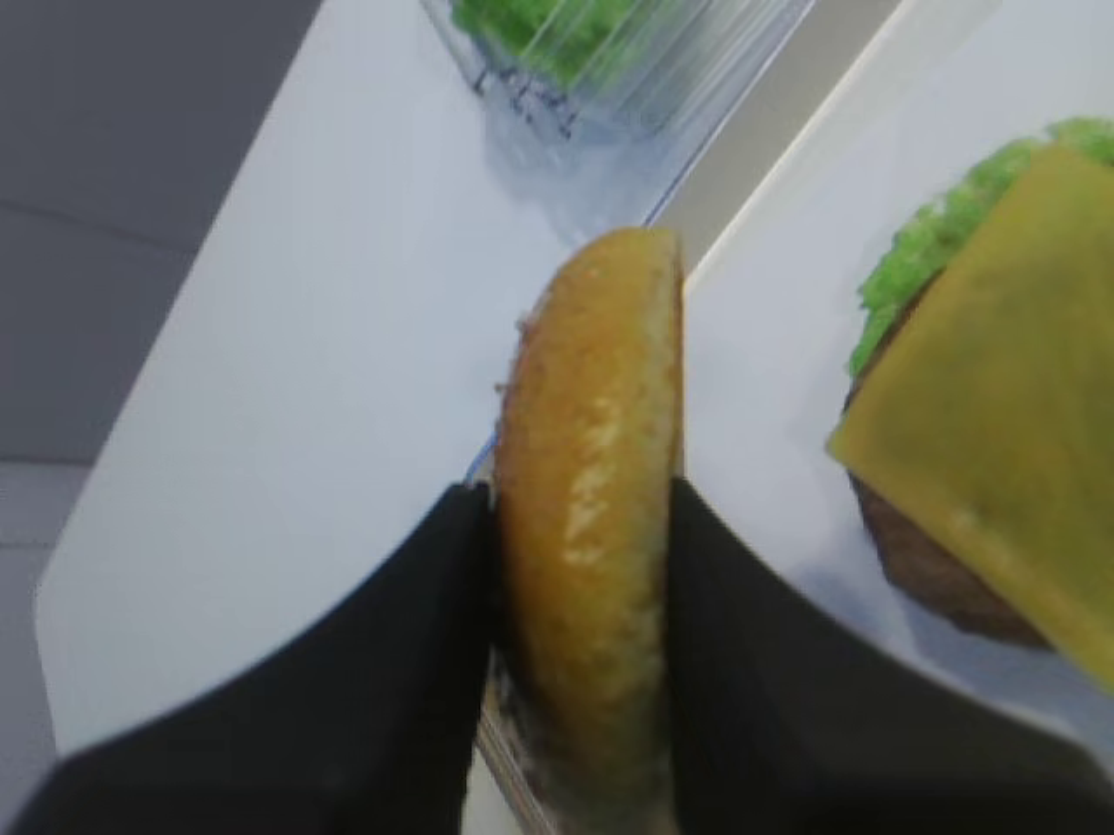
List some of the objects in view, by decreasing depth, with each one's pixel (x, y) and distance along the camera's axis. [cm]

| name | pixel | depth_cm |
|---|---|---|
| clear plastic container | [615, 68] | 28.4 |
| white tray | [773, 324] | 27.2 |
| green lettuce | [940, 228] | 21.3 |
| brown burger patty | [914, 562] | 19.3 |
| yellow cheese slice | [987, 421] | 17.8 |

